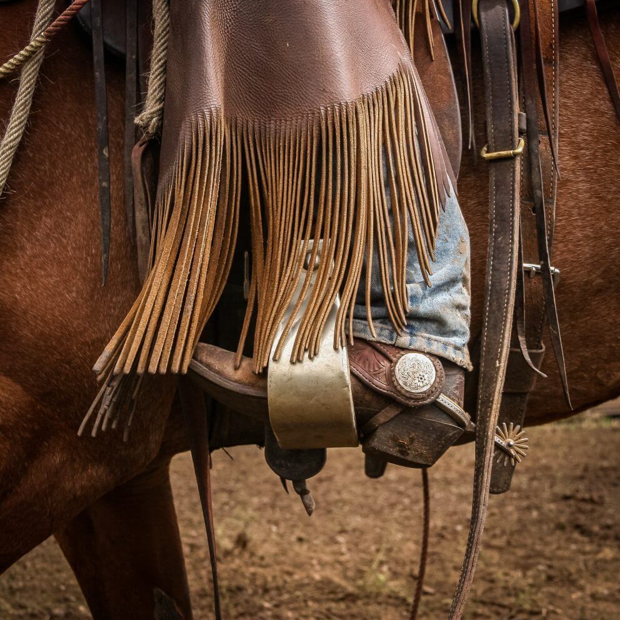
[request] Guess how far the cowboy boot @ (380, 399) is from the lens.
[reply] 1.19 metres.
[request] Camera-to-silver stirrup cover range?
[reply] 1.15 metres.
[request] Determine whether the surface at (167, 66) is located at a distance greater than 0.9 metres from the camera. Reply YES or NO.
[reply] YES.
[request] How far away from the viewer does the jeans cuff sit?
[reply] 1.19 metres.
